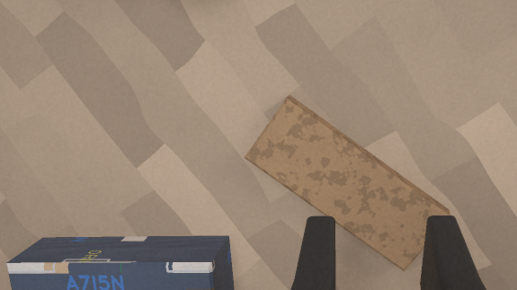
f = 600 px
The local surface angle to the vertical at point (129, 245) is 0°.
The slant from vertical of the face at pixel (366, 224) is 90°.
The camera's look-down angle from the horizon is 72°.
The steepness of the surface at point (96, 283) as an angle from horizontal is 0°.
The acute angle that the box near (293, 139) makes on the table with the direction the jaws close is 36°.
